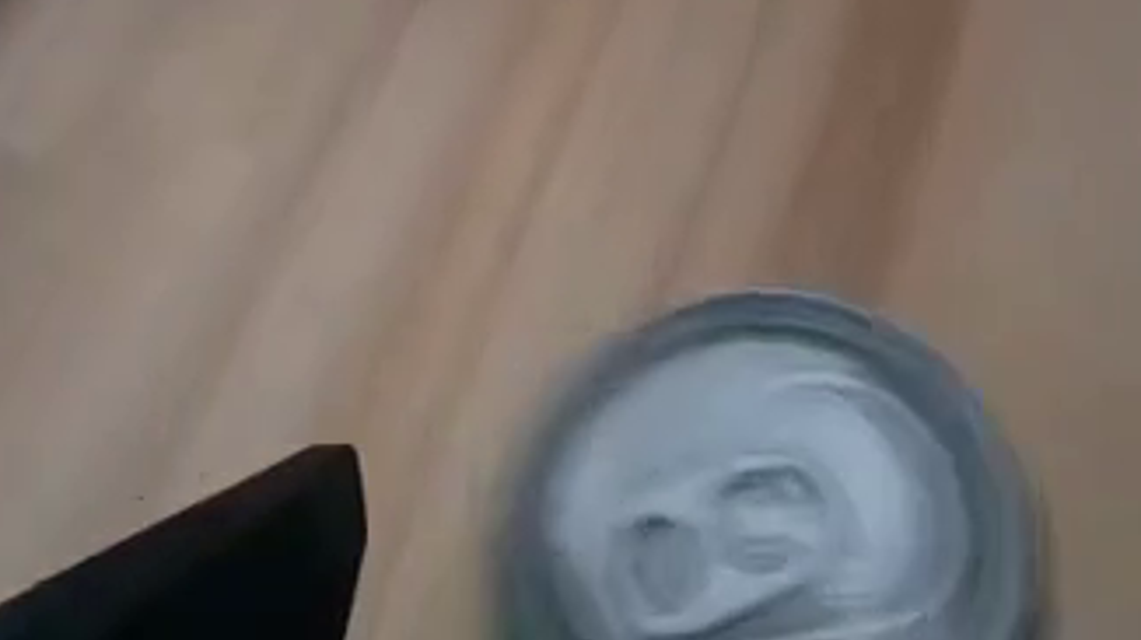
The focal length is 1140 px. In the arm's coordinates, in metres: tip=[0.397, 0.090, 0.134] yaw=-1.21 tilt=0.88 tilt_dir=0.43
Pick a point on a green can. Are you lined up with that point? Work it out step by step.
Green can: at (768, 582)
Going straight down, the gripper lands at: (761, 526)
Offset right in the picture ~ 0.000 m
Offset up in the picture ~ -0.005 m
Picture right, in the arm's axes = (cos(yaw), sin(yaw)) = (cos(-1.21), sin(-1.21)) = (0.353, -0.936)
Picture up, in the arm's axes = (-sin(yaw), cos(yaw)) = (0.936, 0.353)
Move = offset right * picture right + offset up * picture up = 0.000 * (0.353, -0.936) + (-0.005) * (0.936, 0.353) = (-0.005, -0.002) m
Goal = tip + move = (0.397, 0.090) + (-0.005, -0.002) = (0.392, 0.088) m
Distance to move = sqrt((-0.005)**2 + (-0.002)**2) = 0.005 m
Lined up (within 0.02 m)? 0.005 < 0.02, so yes
